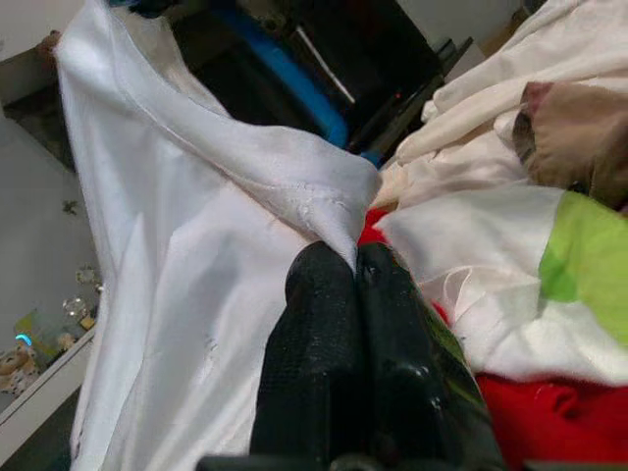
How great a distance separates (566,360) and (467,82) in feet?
1.416

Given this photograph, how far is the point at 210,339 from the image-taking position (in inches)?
4.44

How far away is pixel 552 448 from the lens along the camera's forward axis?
0.121m

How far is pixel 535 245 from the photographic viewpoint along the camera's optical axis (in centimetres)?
19.0

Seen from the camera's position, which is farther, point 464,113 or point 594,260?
point 464,113

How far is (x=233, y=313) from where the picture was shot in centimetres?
11.3

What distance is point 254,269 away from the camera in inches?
4.55

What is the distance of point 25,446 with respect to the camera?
88.8cm

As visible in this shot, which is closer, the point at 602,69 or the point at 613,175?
the point at 613,175

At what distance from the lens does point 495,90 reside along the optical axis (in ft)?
1.208

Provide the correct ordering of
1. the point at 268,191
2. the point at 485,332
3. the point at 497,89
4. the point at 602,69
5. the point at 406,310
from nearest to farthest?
the point at 406,310 → the point at 268,191 → the point at 485,332 → the point at 602,69 → the point at 497,89

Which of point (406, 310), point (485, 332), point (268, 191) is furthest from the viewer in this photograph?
point (485, 332)

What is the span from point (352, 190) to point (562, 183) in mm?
167

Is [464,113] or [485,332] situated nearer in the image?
[485,332]

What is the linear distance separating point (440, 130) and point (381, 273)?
382 mm

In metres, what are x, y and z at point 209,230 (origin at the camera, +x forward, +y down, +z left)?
(0.126, -0.002, 0.034)

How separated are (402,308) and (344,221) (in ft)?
0.093

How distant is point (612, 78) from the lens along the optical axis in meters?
0.246

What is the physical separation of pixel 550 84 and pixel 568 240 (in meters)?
0.118

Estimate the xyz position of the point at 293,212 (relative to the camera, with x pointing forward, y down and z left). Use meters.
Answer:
(0.097, -0.006, 0.006)

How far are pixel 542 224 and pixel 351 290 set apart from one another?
0.526 feet

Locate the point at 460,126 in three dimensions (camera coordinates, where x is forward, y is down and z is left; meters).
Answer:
(0.390, -0.108, -0.141)

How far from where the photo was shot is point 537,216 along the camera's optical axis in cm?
19.6
